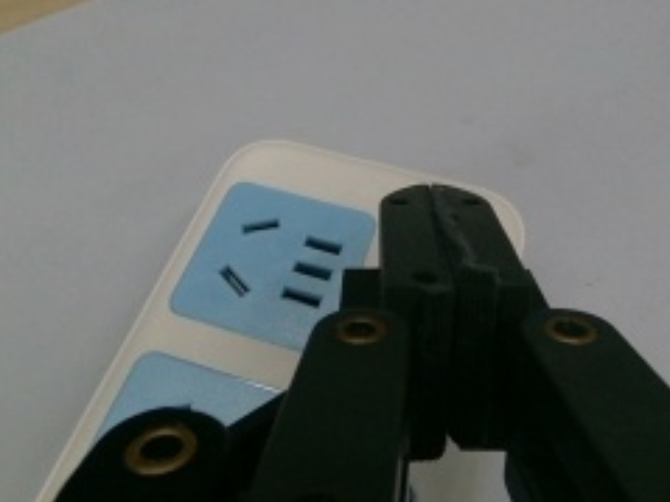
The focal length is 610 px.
In this image, the depth of pixel <155, 422> is roughly 6.5 cm.
Going straight from pixel <172, 85> to pixel <155, 422> covers 15.1 cm.
The depth of pixel <351, 365> is 6.9 cm.
